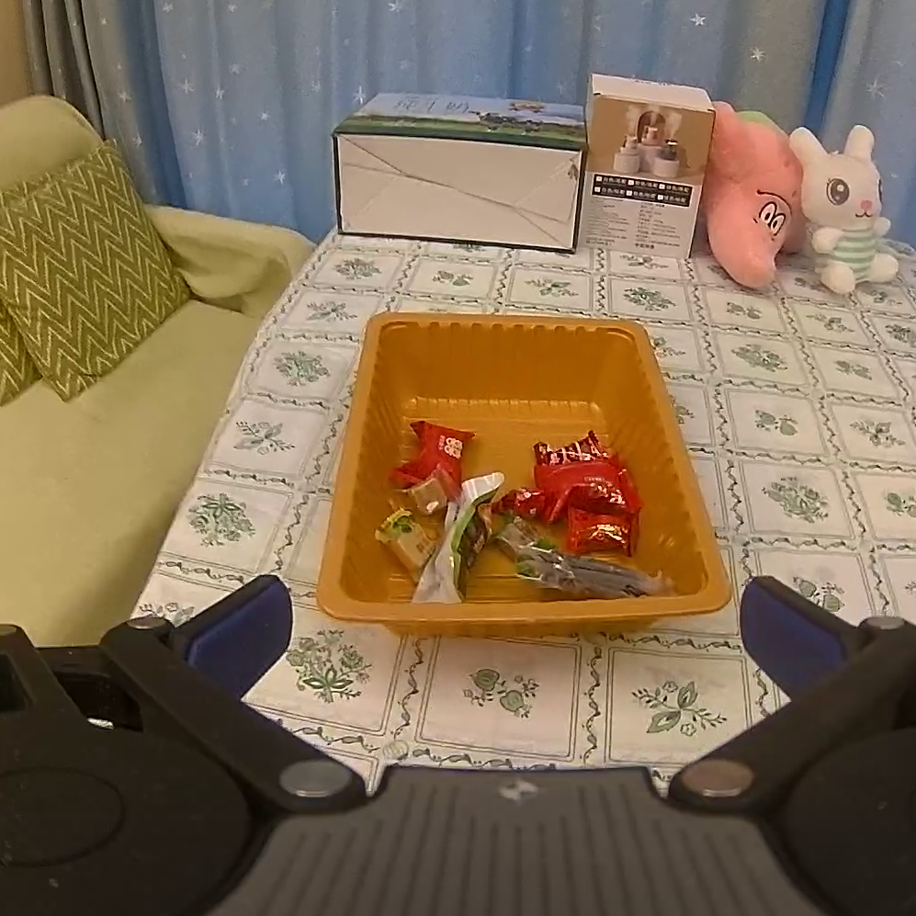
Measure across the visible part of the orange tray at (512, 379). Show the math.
Real size: about 21.6 cm
Opposite edges: (338, 472), (694, 476)
Apparent size = sqrt((694 - 338)^2 + (476 - 472)^2) = 356 px
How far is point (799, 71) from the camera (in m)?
0.788
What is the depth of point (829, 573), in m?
0.436
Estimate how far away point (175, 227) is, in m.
1.210
